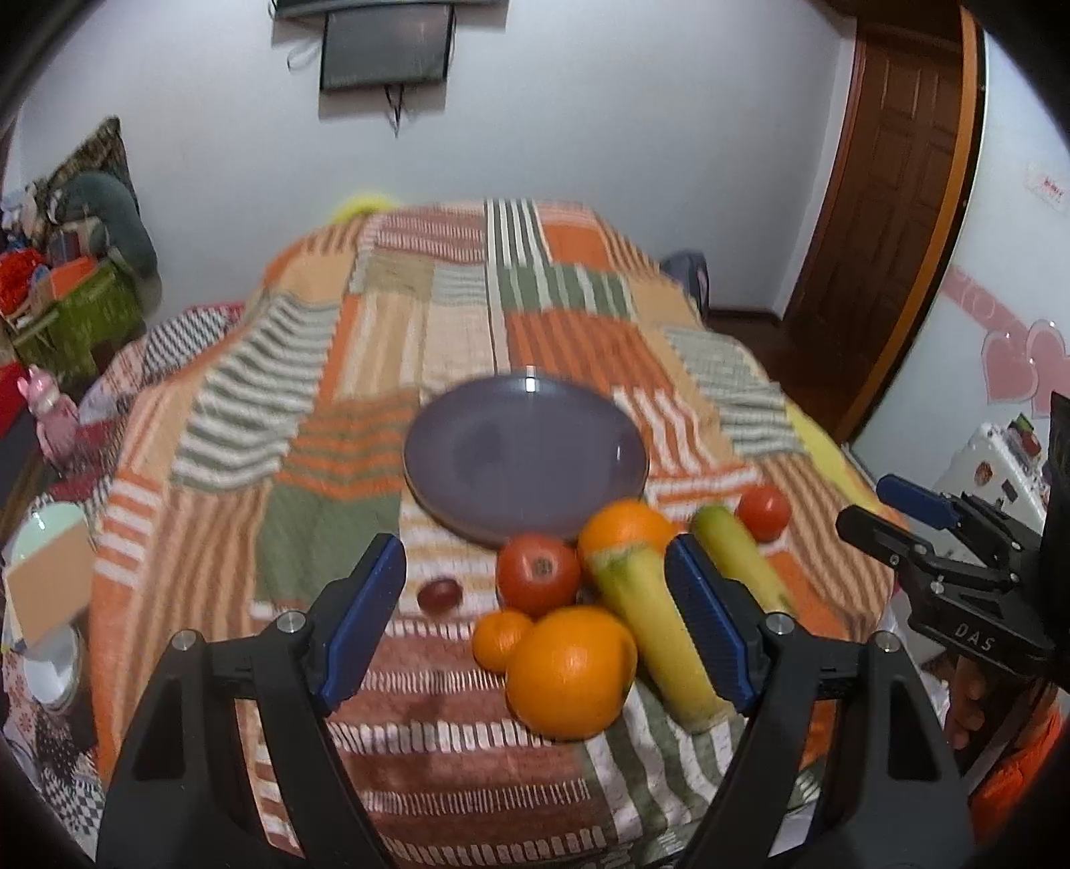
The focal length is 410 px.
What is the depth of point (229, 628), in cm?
18.4
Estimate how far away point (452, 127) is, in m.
1.057
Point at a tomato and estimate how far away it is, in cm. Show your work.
Position in the image: (539, 574)
Edges: (495, 577), (582, 577)
Size in pixels = 582 - 495 = 87 px
Physical size ≈ 4.8 cm
Depth = focal length · physical size / size in pixels = 410 · 4.8 / 87 = 22.6 cm
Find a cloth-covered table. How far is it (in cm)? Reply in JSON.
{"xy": [469, 300], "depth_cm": 52.2}
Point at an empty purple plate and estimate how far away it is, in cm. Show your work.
Position in the image: (525, 450)
Edges: (405, 474), (644, 443)
Size in pixels = √((644 - 405)² + (474 - 443)²) = 241 px
Physical size ≈ 19.2 cm
Depth = focal length · physical size / size in pixels = 410 · 19.2 / 241 = 32.7 cm
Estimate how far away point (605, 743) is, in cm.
15.9
